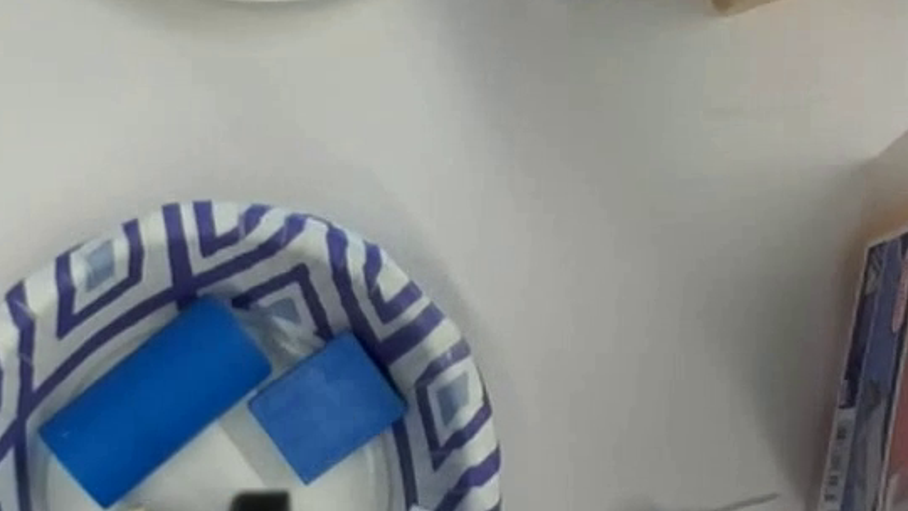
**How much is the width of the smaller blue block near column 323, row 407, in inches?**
About 1.4 inches.

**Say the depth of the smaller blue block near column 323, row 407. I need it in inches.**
The smaller blue block near column 323, row 407 sits about 13.8 inches away.

